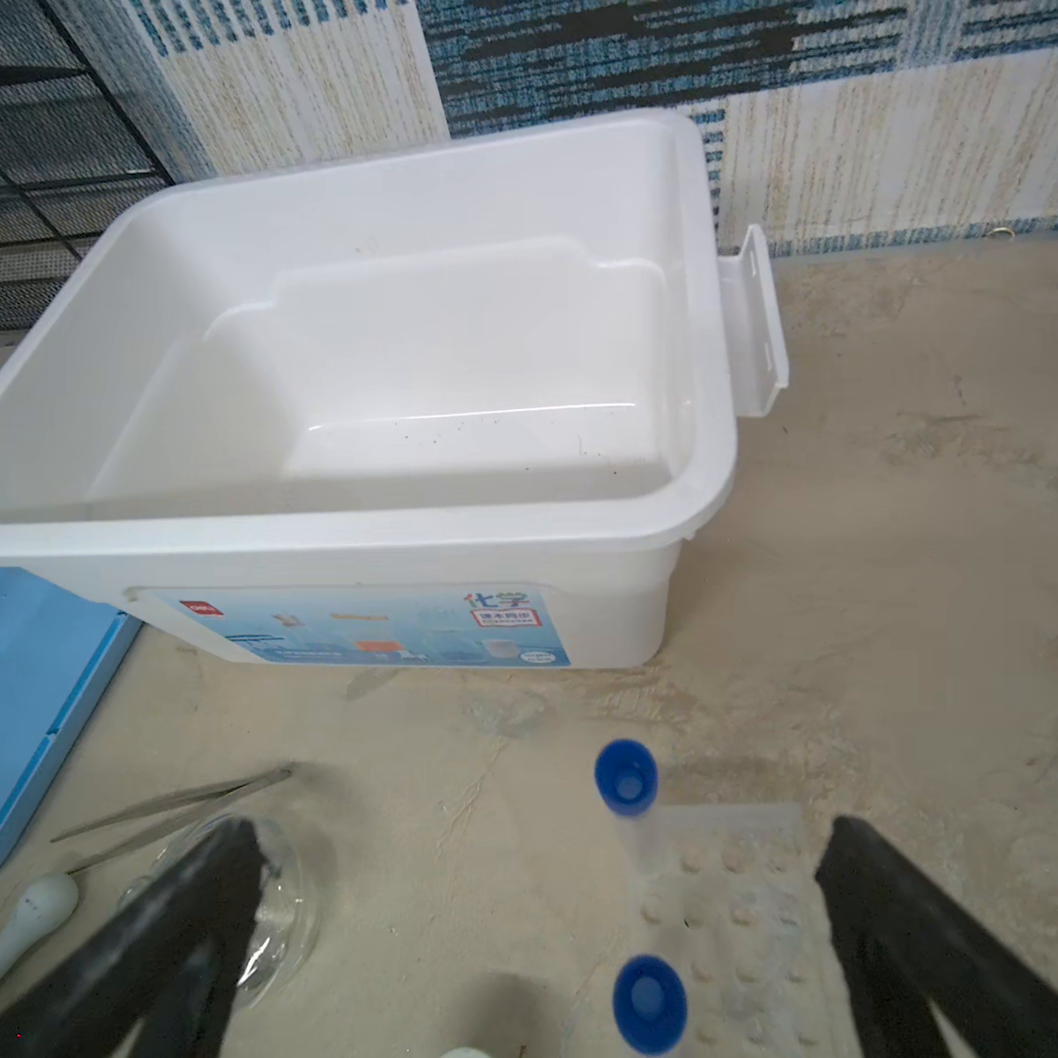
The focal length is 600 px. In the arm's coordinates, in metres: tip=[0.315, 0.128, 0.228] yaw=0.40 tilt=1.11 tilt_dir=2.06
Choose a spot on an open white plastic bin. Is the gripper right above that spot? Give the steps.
Open white plastic bin: at (302, 540)
Going straight down, the gripper lands at: (628, 945)
Gap right in the image ~ -0.084 m
Gap up in the image ~ 0.095 m
Image right, in the arm's axes = (cos(yaw), sin(yaw)) = (cos(0.40), sin(0.40)) = (0.921, 0.389)
Image up, in the arm's axes = (-sin(yaw), cos(yaw)) = (-0.389, 0.921)
Move = gap right * image right + gap up * image up = -0.084 * (0.921, 0.389) + 0.095 * (-0.389, 0.921) = (-0.114, 0.055) m
Goal = tip + move = (0.315, 0.128) + (-0.114, 0.055) = (0.201, 0.183) m
Length of the move = sqrt((-0.114)**2 + 0.055**2) = 0.127 m
Lined up (within 0.02 m)? 0.127 >= 0.02, so no
